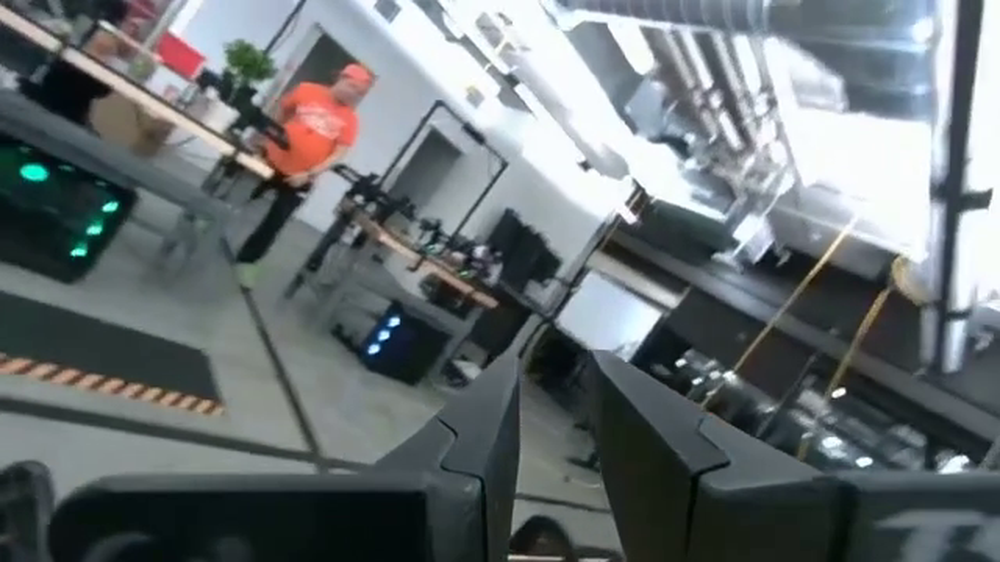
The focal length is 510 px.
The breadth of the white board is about 75.2 centimetres.
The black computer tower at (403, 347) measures 50.2 centimetres across.
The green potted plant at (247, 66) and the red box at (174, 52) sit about 33.7 centimetres from each other.
